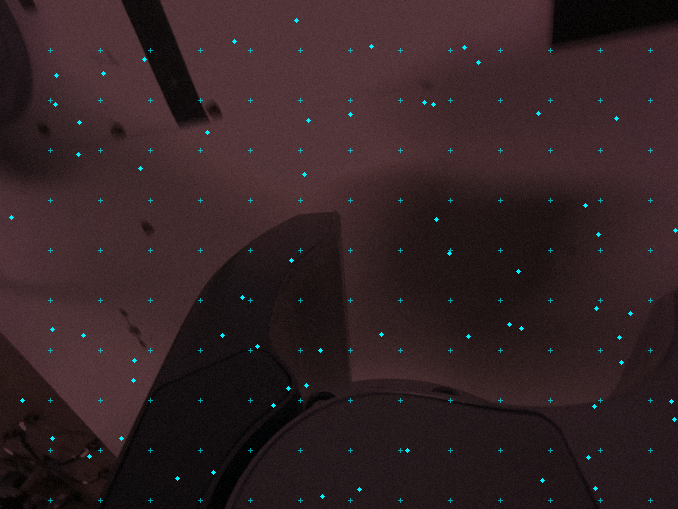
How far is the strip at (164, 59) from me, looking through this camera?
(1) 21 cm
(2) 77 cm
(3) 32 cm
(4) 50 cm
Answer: 1
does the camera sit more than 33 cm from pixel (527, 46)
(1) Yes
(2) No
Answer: 2
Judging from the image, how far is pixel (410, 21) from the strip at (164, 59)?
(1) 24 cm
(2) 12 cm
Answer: 2
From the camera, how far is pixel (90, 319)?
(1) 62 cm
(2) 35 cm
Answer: 2
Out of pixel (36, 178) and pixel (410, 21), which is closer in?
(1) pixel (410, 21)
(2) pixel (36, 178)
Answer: 1
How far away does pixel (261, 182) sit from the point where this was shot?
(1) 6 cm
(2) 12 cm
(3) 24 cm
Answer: 3
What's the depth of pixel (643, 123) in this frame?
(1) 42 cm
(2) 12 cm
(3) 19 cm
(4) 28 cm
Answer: 3
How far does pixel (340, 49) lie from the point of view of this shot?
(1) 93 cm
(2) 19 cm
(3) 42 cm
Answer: 2
